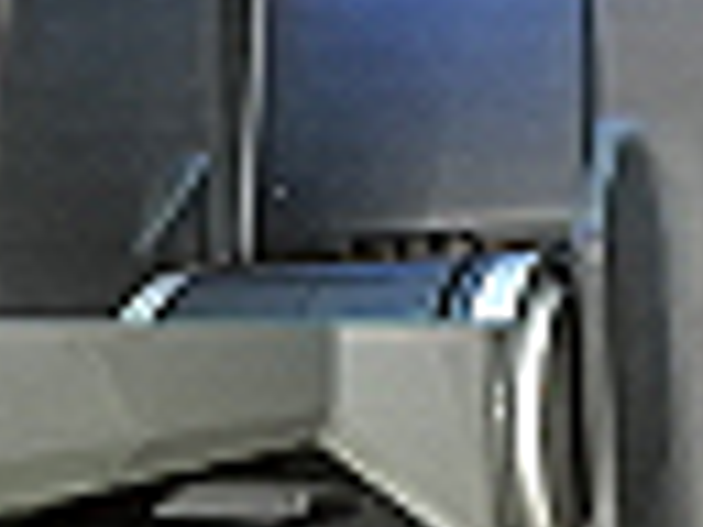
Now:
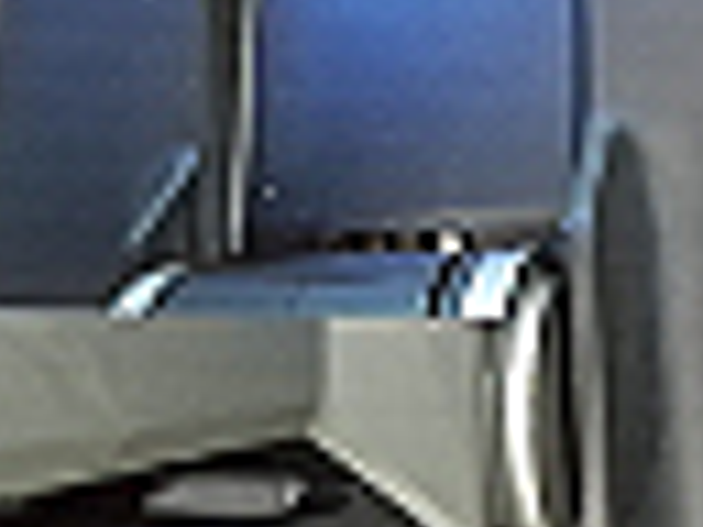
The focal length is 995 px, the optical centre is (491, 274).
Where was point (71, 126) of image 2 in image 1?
[87, 121]
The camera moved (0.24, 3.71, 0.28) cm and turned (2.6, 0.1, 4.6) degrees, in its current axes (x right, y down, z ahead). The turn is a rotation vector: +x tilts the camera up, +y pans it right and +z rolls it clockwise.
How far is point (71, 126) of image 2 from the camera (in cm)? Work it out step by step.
In image 1: (87, 121)
Lens distortion: small
Corrected for the turn = (87, 121) rotated by (-2.6, -0.1, -4.6) degrees = (78, 200)
Disparity in y = 200 - 126 = 74 px
Pixels from centre = 200 - 274 = -74 px
Depth = (focal length * move down - pixels from centre * move ahead) / disparity = (995 * 3.71 - (-74) * 0.28) / 74 = (3691.45 - (-20.72)) / 74 = 3712.17 / 74 = 50.2 cm
